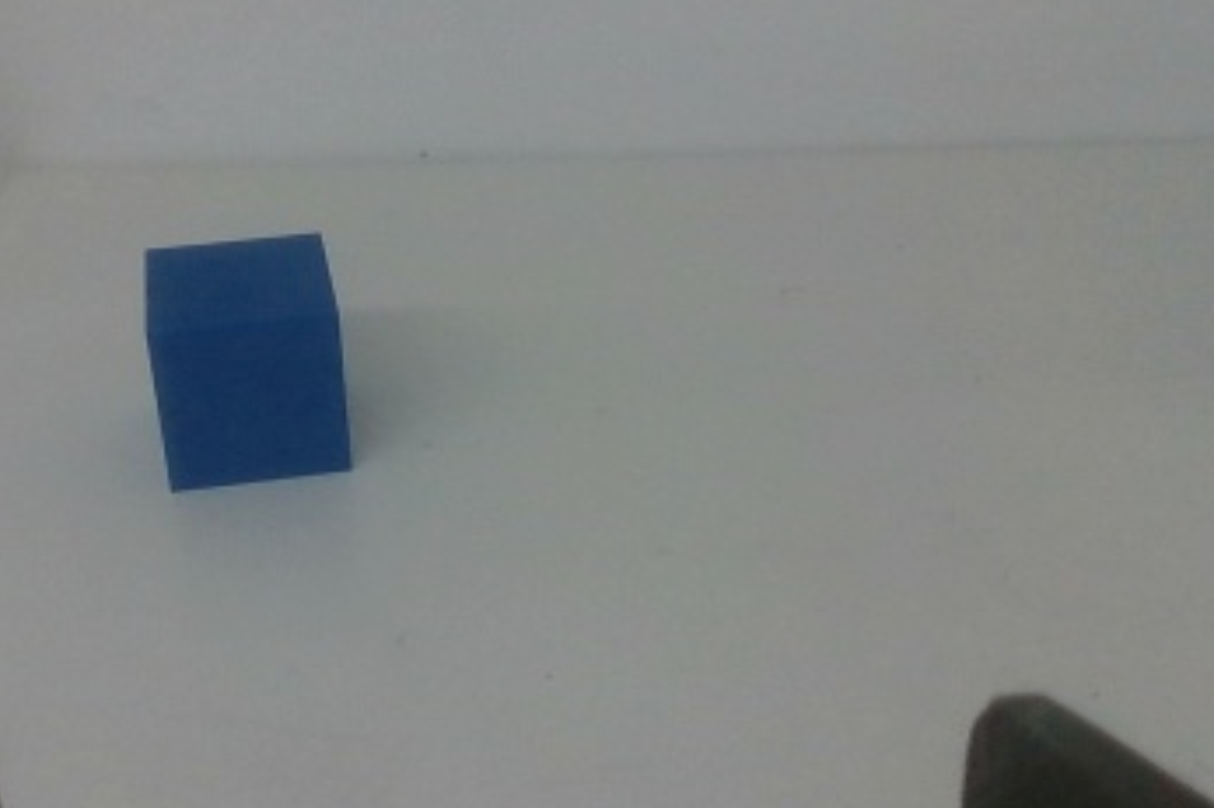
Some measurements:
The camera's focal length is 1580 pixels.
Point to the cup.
Not in view

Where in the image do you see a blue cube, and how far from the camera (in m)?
x=253, y=355, 0.428 metres

